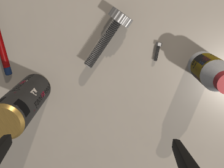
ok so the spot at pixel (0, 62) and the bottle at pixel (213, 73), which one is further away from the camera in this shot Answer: the spot at pixel (0, 62)
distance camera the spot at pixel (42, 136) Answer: about 45.7 cm
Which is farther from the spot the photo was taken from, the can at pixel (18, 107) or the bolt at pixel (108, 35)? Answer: the bolt
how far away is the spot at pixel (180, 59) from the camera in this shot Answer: about 39.9 cm
